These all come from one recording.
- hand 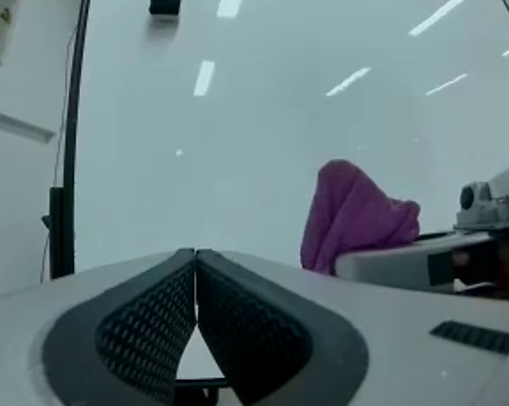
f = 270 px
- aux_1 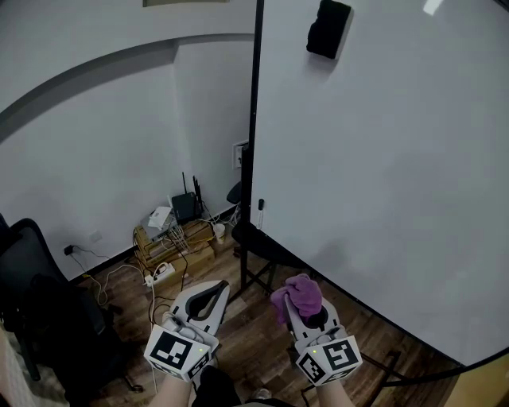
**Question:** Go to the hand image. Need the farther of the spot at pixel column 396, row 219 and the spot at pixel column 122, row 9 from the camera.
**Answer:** When the spot at pixel column 396, row 219 and the spot at pixel column 122, row 9 are compared by camera distance, the farther is the spot at pixel column 122, row 9.

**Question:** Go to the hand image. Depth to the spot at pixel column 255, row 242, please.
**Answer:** The distance from the camera to the spot at pixel column 255, row 242 is 0.432 m.

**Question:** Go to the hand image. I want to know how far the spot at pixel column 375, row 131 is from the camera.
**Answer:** Judging by eye, the spot at pixel column 375, row 131 is 0.470 m from the camera.

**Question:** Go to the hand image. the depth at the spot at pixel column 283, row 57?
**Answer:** The spot at pixel column 283, row 57 appears at a camera distance of 0.438 m.

